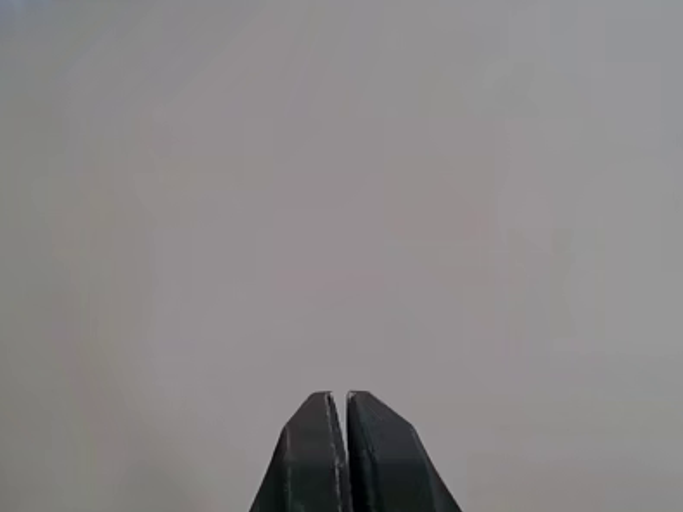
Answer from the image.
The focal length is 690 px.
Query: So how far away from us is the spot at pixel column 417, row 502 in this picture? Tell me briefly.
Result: I'd say 0.074 meters.
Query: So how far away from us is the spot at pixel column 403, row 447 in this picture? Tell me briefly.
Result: I'd say 0.082 meters.
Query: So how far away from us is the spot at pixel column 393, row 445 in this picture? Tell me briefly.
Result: I'd say 0.082 meters.
